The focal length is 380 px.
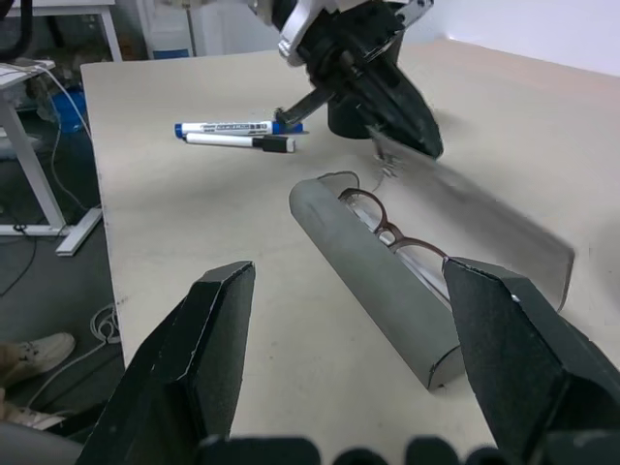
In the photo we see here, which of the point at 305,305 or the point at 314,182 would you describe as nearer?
the point at 305,305

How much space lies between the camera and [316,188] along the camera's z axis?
0.229 m

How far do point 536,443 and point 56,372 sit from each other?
115.7cm

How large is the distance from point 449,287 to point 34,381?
1.155m

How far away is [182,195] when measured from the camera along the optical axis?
276 mm

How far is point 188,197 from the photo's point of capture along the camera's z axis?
0.274 m

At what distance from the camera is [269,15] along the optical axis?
251 millimetres

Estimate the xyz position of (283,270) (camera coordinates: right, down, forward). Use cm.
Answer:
(-1.2, 2.1, 21.4)

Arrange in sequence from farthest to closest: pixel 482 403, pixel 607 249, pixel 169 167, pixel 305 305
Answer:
pixel 169 167 → pixel 607 249 → pixel 305 305 → pixel 482 403

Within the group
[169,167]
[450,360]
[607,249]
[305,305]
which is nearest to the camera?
[450,360]

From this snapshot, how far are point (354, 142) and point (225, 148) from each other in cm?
11.8

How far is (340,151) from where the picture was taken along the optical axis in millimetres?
339

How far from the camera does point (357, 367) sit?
16.7cm

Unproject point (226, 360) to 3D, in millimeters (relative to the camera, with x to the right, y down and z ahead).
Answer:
(-16, 26, 76)

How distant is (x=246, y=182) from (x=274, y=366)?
0.162 m

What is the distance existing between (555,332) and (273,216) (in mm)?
202

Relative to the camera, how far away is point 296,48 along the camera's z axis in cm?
22.1

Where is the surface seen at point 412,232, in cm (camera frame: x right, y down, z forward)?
(6.5, 0.0, 23.4)

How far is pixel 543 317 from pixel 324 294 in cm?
13.8

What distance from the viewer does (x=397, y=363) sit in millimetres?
169

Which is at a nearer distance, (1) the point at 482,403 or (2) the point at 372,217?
(1) the point at 482,403

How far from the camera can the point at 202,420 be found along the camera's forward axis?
64mm
